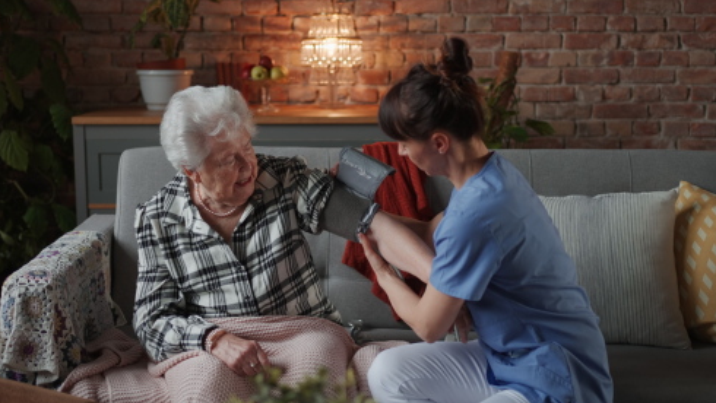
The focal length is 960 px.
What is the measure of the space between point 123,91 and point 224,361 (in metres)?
2.50

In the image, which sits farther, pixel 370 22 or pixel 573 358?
pixel 370 22

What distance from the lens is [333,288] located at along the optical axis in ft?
8.66

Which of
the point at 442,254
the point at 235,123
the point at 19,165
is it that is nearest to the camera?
the point at 442,254

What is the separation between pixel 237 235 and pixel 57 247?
49 cm

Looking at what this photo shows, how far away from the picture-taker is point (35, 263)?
7.20ft

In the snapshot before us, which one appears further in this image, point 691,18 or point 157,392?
point 691,18

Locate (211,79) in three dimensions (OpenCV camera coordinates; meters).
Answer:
(-0.66, -0.55, 4.30)

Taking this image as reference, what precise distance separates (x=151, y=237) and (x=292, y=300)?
14.1 inches

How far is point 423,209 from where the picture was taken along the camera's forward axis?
8.51ft

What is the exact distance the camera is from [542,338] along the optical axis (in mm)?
1884

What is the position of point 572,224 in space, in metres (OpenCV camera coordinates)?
(0.56, 0.06, 2.53)

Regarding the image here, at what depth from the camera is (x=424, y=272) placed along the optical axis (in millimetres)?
2031

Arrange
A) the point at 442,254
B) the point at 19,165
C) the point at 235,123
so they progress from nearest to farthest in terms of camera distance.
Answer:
the point at 442,254, the point at 235,123, the point at 19,165

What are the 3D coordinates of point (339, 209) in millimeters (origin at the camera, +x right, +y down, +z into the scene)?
(-42, 19, 2212)

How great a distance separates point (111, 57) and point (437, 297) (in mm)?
2845

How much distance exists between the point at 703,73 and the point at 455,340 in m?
2.59

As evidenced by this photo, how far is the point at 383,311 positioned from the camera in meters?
2.63

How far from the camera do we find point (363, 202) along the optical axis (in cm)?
222

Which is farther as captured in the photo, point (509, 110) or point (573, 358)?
point (509, 110)

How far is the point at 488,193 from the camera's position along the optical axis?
1.80 metres

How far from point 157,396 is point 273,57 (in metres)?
2.47

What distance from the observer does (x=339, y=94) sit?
433cm
